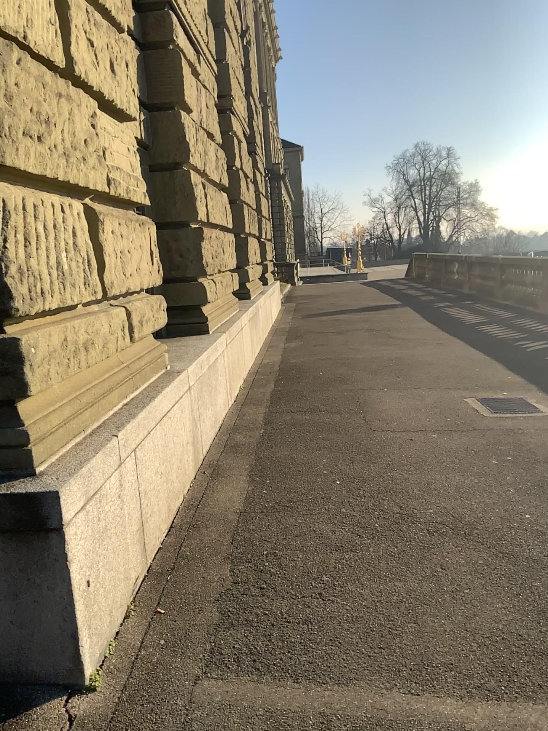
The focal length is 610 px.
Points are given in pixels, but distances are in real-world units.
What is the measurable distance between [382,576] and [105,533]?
124cm

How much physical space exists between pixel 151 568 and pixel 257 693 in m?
1.04

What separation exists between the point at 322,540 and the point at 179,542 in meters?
0.73

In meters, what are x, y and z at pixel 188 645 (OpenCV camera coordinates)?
(-0.32, 1.09, 2.31)

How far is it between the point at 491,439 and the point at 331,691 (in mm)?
2905

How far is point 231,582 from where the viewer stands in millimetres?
2746

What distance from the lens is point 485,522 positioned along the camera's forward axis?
3.21 m

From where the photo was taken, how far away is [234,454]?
4531 mm

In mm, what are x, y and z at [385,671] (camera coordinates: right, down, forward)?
(397, 1104, 2143)

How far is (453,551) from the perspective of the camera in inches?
116

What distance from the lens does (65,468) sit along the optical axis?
2230mm

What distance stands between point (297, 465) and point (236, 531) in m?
1.03

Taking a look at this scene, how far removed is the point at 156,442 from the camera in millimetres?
3100

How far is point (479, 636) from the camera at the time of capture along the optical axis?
2.31m

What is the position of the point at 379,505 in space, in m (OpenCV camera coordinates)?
(0.61, 0.85, 3.50)

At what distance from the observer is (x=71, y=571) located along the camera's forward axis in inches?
80.7

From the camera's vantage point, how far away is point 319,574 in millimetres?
2789
